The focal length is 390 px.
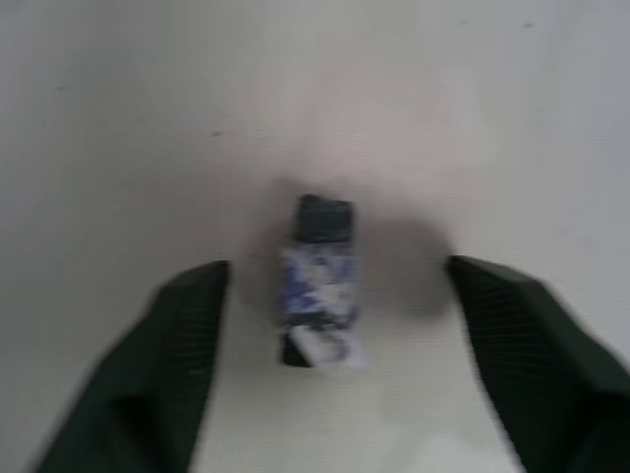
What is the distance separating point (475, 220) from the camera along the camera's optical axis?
0.385ft

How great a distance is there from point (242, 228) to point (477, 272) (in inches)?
2.58

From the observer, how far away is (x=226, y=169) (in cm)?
11.6

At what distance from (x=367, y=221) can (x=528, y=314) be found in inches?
2.16

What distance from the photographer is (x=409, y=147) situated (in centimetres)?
11.7

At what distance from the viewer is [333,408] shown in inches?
4.51

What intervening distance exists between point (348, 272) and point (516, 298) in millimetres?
39

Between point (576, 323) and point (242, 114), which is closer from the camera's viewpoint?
point (576, 323)

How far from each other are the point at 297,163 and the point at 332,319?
48mm

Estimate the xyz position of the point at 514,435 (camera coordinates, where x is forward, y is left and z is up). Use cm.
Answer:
(7.4, -3.9, -3.8)

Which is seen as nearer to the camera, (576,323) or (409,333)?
(576,323)

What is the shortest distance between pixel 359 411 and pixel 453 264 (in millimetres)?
52

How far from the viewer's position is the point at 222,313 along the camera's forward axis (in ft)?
0.336

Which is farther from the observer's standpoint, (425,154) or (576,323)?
(425,154)

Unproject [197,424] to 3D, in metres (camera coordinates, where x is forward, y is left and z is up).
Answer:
(0.078, 0.023, -0.038)

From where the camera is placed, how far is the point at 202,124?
11.6cm

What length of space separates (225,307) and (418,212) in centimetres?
6.4

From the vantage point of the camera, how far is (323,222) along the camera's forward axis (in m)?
0.101

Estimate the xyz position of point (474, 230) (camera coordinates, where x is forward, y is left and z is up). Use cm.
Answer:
(11.7, -5.0, 0.2)

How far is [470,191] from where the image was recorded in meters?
0.117

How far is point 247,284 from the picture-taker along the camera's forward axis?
11.4cm
